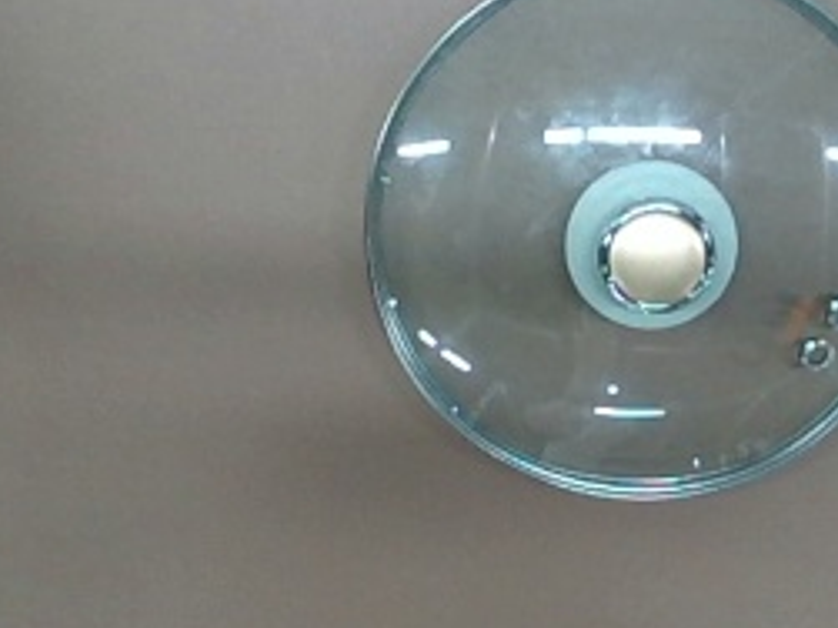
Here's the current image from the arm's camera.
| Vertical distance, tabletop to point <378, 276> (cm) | 0.0 |
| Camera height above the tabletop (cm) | 54.8 |
